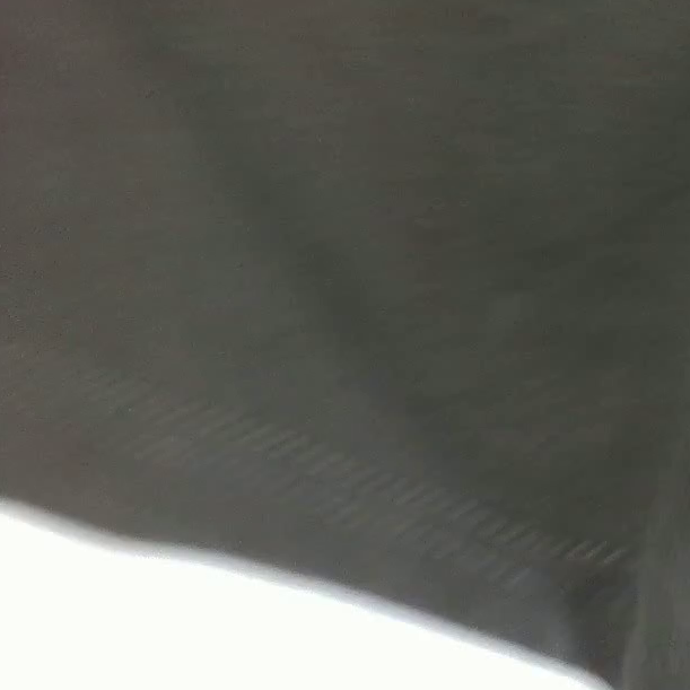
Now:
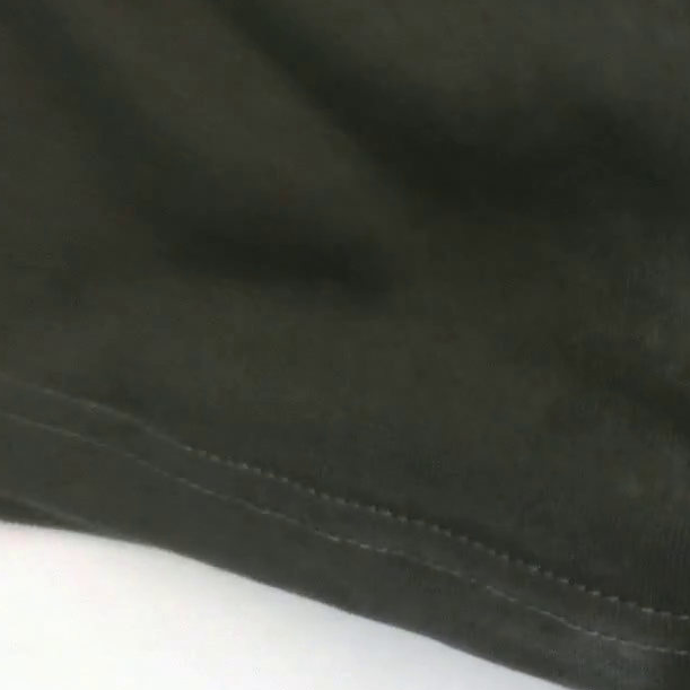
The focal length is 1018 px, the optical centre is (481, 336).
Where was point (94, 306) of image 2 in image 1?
[279, 273]
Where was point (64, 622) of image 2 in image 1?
[247, 634]
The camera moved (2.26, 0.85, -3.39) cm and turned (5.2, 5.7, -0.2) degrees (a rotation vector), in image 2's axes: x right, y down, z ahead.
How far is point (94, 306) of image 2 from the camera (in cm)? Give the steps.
In image 1: (279, 273)
Lens distortion: small
Corrected for the turn = (279, 273) rotated by (-5.2, -5.7, 0.2) degrees = (172, 364)
Disparity in x = 172 - 94 = 78 px
Pixels from centre = 172 - 481 = -309 px
Depth = (focal length * move right - pixels from centre * move ahead) / disparity = (1018 * 2.26 - (-309) * (-3.39)) / 78 = (2300.68 - 1047.51) / 78 = 1253.17 / 78 = 16.1 cm
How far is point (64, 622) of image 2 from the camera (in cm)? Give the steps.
In image 1: (247, 634)
Lens distortion: small
Corrected for the turn = (247, 634) rotated by (-5.2, -5.7, 0.2) degrees = (127, 747)
Disparity in y = 747 - 622 = 125 px
Pixels from centre = 747 - 336 = 411 px
Depth = (focal length * move down - pixels from centre * move ahead) / disparity = (1018 * 0.85 - 411 * (-3.39)) / 125 = (865.3 - (-1393.29)) / 125 = 2258.59 / 125 = 18.1 cm
